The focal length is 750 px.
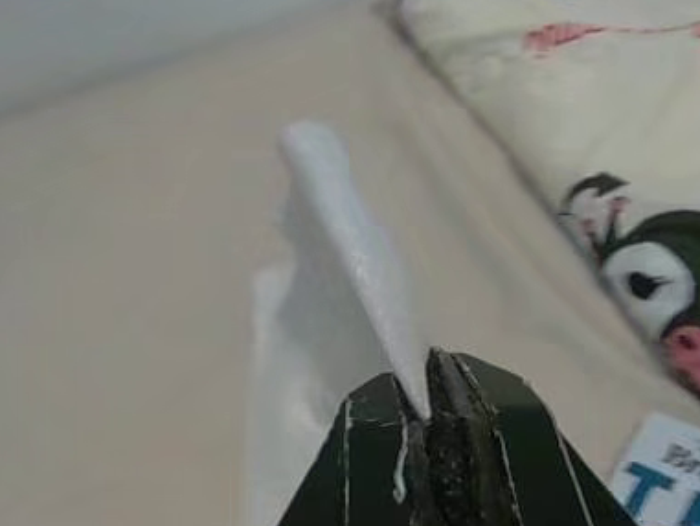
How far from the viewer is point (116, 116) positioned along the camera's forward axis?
0.813 metres

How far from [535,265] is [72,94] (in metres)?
0.590

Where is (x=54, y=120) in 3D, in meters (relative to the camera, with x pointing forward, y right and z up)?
(0.834, -0.324, 0.156)

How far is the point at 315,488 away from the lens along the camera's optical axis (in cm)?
7.3

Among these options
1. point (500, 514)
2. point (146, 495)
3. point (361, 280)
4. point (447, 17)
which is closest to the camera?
point (500, 514)

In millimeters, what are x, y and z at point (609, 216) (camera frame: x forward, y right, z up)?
(483, 167, 30)

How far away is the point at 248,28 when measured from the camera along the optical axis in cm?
86.6

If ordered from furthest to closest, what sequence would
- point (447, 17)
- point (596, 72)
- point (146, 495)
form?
1. point (447, 17)
2. point (596, 72)
3. point (146, 495)

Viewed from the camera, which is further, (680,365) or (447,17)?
(447,17)

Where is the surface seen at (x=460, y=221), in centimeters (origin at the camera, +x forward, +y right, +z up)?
(56.4, 8.3, 3.0)

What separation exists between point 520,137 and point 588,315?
6.45 inches

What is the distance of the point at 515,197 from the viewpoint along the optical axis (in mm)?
568

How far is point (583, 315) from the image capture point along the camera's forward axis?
47.7 centimetres

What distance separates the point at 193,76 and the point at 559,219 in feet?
1.537

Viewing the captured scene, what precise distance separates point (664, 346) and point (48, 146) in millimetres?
650

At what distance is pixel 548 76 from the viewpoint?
0.586m

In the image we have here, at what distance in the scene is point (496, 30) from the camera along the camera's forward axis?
65.3cm

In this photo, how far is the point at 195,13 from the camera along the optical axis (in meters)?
0.848

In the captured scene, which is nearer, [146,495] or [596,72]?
[146,495]

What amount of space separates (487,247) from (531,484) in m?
0.478

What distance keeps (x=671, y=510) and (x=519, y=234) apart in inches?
9.02

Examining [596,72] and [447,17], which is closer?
[596,72]

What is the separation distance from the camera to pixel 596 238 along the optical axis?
490 mm
